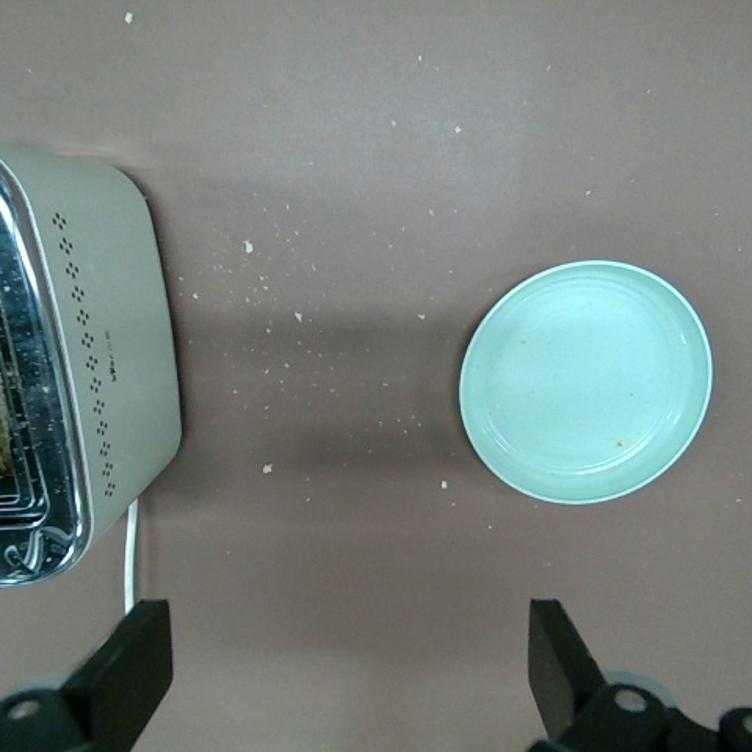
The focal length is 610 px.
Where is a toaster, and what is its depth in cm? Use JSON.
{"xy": [49, 235], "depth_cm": 31.4}
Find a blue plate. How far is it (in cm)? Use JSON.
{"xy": [585, 387], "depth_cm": 49.5}
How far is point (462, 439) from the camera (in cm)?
51.3
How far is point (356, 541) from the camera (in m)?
0.54
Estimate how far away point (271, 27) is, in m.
0.43
